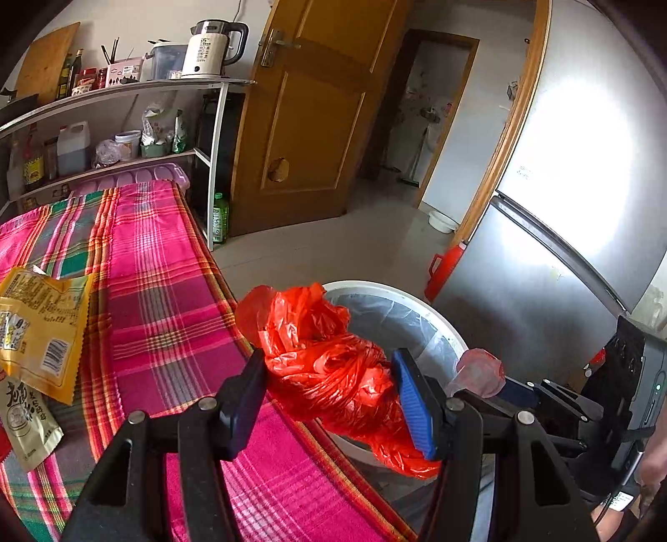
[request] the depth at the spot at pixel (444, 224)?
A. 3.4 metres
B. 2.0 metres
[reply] B. 2.0 metres
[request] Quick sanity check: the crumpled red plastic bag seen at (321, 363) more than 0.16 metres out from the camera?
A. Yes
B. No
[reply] B. No
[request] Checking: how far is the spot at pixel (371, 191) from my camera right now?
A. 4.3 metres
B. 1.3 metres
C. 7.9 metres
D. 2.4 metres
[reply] D. 2.4 metres
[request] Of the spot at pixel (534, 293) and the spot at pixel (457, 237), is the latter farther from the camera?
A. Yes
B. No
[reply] A. Yes
